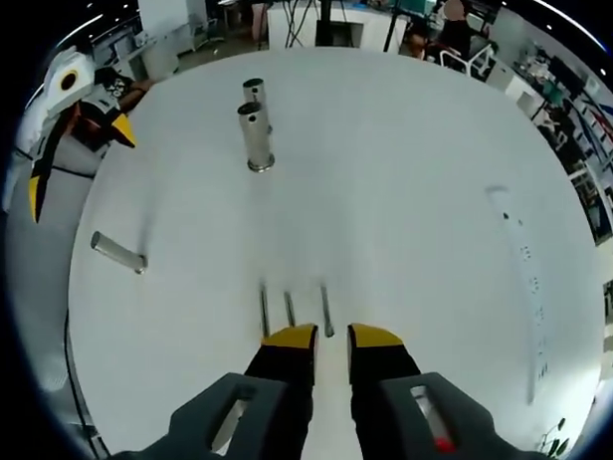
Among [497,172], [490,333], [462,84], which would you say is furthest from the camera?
[462,84]

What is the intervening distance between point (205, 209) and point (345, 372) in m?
0.17

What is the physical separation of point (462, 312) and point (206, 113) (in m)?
0.37

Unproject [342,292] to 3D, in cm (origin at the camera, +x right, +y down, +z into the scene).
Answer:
(2.5, 4.3, 14.1)

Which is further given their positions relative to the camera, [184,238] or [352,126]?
[352,126]

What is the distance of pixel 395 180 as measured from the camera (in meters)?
0.18

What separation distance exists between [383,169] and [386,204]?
40mm

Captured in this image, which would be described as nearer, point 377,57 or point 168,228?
point 168,228

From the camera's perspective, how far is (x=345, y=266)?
149 millimetres

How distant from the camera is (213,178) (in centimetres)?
18.5

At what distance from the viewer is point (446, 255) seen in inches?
5.92

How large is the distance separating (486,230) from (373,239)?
13.3cm

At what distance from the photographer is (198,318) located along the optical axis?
5.22 inches

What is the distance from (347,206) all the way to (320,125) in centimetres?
10.8

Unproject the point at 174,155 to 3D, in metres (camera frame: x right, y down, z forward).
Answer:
(-0.157, -0.087, 0.203)

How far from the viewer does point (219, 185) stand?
0.18 m

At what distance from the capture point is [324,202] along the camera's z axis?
0.17m

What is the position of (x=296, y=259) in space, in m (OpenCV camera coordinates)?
(-0.008, 0.021, 0.152)

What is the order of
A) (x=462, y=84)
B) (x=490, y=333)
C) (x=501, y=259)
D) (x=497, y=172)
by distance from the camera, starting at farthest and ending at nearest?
(x=462, y=84) → (x=497, y=172) → (x=501, y=259) → (x=490, y=333)

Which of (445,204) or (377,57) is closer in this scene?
(445,204)

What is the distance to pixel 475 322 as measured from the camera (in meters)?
0.12

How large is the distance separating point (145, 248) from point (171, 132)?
0.17 m

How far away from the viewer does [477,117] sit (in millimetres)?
255
